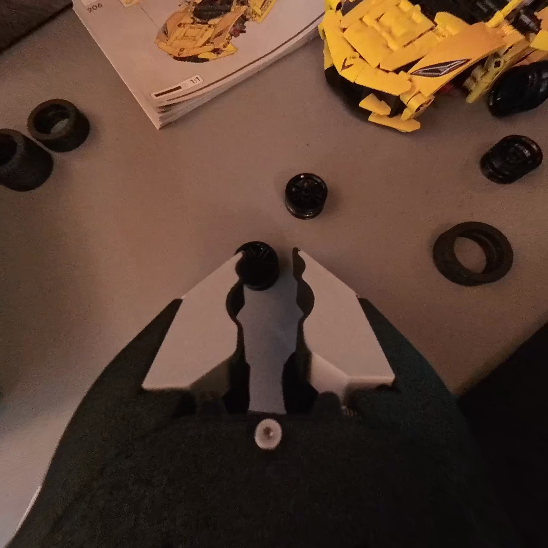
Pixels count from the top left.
Could you estimate how far the bench at (177, 192) is from the camera?
a) 187 mm
b) 114 mm
=> a
how far away is pixel (167, 133) from the camera in this shot
a) 130 mm
b) 200 mm
=> b
Camera-to-flat tyre at (473, 253) range?
a) 272 mm
b) 451 mm
c) 164 mm
d) 749 mm
=> c
From the viewpoint of this shot, is pixel (372, 318) under 50 mm away?
a) No
b) Yes
=> a
Please compare pixel (433, 31) and pixel (5, 251) and say which is nearer to the camera.
a) pixel (5, 251)
b) pixel (433, 31)
=> b
Find the depth of pixel (132, 334).
a) 19 mm
b) 163 mm
c) 39 mm
d) 80 mm
=> b
Please tell me the depth of pixel (453, 230) as seen from the camera.
a) 109 mm
b) 155 mm
=> b
depth of pixel (525, 20)
a) 85 mm
b) 48 mm
c) 150 mm
=> c
